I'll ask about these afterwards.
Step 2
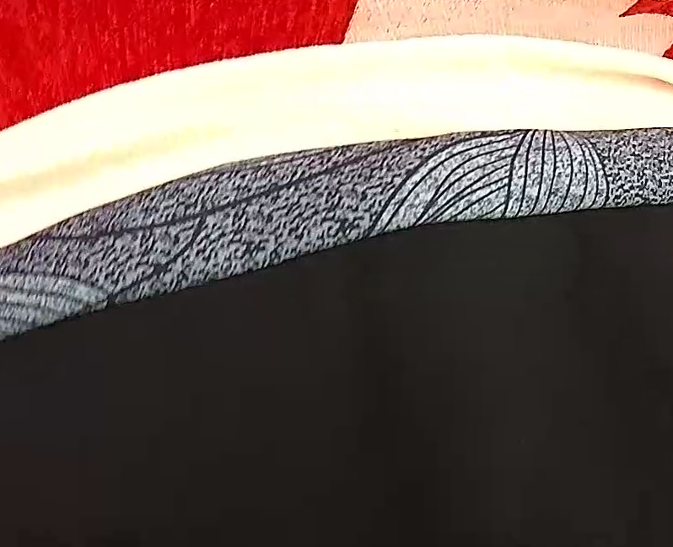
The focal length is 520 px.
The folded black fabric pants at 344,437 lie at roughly 118 mm from the camera.
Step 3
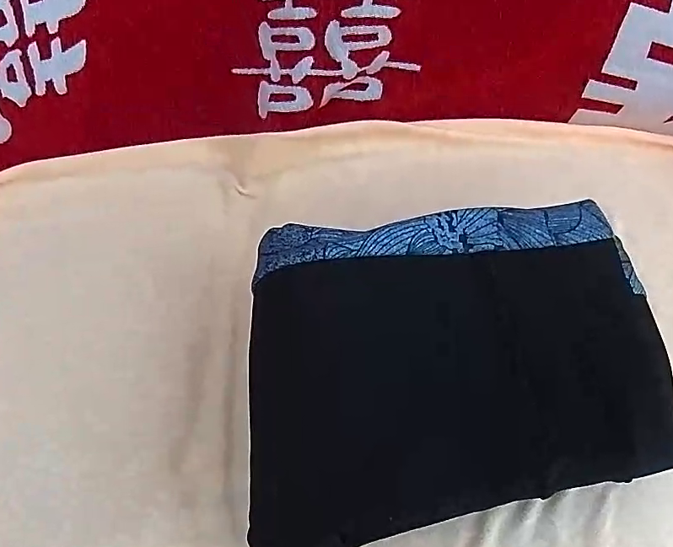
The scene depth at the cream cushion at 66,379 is 407 mm.
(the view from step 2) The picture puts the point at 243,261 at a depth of 142 mm.
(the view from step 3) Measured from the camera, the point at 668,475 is 348 mm away.
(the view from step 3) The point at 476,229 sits 365 mm from the camera.
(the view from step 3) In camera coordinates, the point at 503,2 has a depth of 439 mm.
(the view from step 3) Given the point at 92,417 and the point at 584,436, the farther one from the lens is the point at 92,417.
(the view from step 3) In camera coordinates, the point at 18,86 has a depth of 476 mm.
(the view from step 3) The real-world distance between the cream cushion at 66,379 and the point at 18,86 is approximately 336 mm.
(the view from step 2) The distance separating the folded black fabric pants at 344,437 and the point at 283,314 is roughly 36 mm.
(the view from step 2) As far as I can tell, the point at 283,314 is 135 mm from the camera.
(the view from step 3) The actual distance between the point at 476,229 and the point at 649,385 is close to 164 mm.
